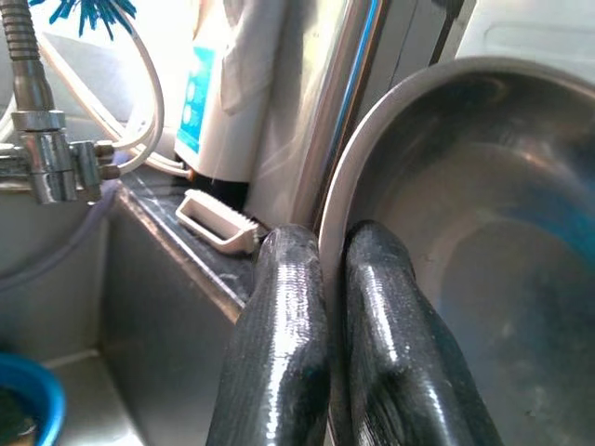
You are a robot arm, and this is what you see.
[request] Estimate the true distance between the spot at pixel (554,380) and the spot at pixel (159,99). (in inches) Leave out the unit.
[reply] 11.3
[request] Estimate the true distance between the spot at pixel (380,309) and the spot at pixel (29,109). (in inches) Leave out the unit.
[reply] 8.6
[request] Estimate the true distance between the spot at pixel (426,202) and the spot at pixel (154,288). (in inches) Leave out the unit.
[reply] 9.9
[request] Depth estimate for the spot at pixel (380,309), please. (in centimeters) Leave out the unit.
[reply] 6.4
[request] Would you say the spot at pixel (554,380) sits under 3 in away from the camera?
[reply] no
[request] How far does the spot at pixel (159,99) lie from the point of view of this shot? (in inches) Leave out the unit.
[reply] 10.8
